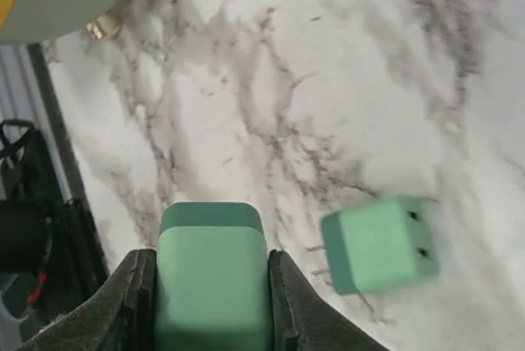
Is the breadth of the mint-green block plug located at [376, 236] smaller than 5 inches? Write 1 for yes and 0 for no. 1
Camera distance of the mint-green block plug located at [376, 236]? Around 10.3 inches
